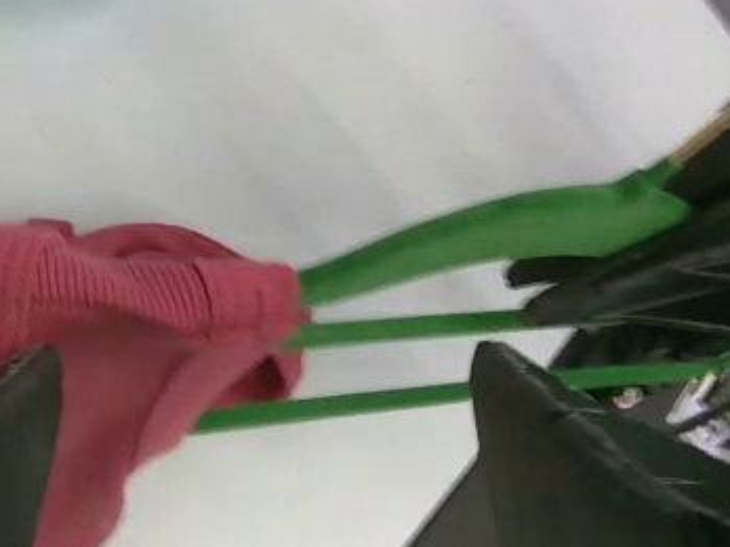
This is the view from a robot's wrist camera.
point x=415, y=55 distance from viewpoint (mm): 527
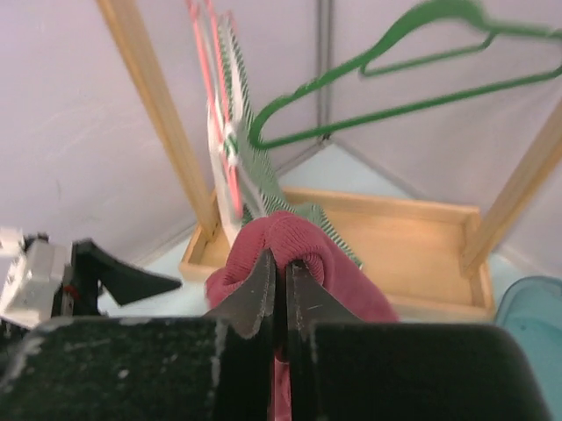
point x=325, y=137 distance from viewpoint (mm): 946
